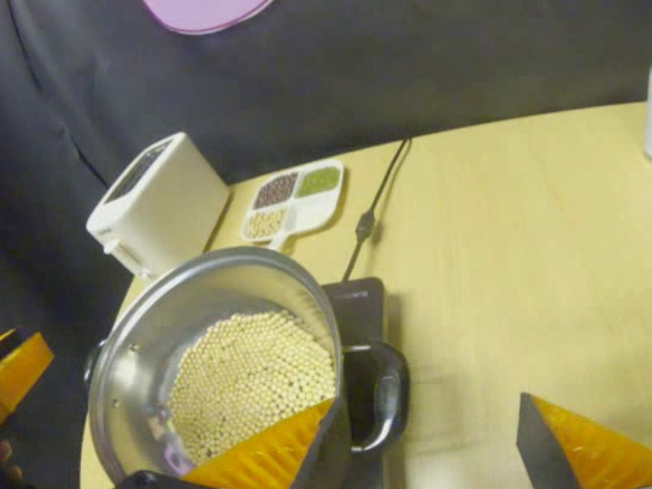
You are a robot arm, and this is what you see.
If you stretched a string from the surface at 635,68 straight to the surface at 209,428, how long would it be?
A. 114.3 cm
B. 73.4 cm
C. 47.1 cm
B.

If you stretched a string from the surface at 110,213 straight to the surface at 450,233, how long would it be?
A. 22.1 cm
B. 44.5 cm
B.

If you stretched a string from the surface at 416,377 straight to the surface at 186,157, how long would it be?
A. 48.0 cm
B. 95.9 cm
A.

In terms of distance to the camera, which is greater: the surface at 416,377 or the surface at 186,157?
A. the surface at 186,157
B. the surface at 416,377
A.

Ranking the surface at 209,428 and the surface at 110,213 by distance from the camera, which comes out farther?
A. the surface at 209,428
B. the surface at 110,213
B.

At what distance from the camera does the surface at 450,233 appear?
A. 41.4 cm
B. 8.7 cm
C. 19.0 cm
A.

